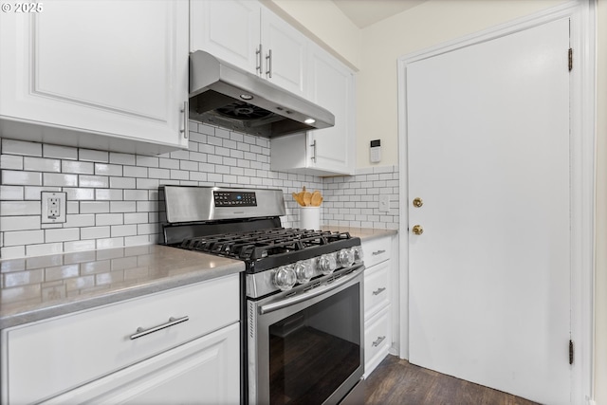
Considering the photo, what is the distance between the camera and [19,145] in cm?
107

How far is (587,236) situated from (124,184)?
234 cm

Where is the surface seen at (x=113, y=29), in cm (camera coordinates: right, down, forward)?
(-67, -61, 101)

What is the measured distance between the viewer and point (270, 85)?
1342 mm

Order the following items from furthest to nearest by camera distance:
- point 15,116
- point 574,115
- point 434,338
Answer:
1. point 434,338
2. point 574,115
3. point 15,116

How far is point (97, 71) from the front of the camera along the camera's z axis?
0.98m

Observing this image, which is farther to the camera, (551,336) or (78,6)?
(551,336)

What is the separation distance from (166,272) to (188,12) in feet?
3.59

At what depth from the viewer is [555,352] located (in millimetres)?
1581

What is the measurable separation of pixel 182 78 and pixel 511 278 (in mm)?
2065

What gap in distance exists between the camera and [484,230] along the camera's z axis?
70.2 inches

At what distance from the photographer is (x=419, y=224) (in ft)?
6.63

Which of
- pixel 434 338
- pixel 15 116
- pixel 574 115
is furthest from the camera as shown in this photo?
pixel 434 338

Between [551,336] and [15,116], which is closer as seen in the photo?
[15,116]

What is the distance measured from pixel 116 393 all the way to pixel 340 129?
76.6 inches

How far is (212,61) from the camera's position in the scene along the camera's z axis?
1137 mm

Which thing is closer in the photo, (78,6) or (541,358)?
(78,6)

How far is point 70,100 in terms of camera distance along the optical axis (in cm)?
92

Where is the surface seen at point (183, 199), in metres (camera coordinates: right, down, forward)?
(-0.61, -0.01, 1.46)

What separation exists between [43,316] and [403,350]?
2118 millimetres

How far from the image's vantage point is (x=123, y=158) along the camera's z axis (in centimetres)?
133

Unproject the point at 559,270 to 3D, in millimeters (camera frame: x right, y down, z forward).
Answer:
(1409, 376, 1573)

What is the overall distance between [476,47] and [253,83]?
1.51 meters
